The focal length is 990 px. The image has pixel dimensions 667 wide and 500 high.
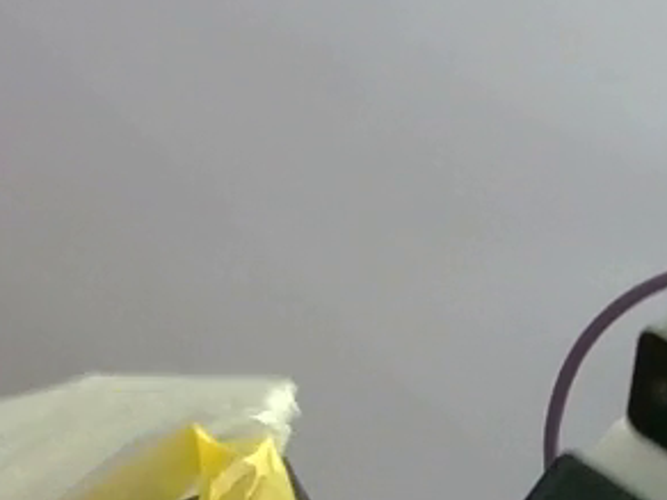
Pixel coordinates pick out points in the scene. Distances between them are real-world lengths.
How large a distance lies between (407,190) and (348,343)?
0.149 metres

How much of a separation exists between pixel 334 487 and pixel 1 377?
33.4 cm

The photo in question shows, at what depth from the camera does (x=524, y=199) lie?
882 mm

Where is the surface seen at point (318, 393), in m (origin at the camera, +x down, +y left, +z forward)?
(0.135, 0.015, 0.918)

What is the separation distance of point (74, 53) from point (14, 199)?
0.455 feet

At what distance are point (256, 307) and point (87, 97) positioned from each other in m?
0.236

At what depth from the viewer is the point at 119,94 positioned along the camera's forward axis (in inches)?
33.11

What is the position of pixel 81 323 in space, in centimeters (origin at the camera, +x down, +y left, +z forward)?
(6.7, 23.3, 88.9)

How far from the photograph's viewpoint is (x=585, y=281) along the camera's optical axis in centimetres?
90.4

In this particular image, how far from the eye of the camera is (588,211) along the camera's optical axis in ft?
2.913

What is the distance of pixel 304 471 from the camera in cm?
93.8

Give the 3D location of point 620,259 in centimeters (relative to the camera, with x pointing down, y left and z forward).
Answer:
(1.0, -25.1, 90.0)

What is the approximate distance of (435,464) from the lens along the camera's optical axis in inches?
37.08

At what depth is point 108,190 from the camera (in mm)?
861

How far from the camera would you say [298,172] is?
2.840 feet

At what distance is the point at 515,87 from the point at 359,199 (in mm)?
160

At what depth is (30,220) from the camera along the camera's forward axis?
2.831 ft

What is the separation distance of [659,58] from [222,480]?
82.3cm
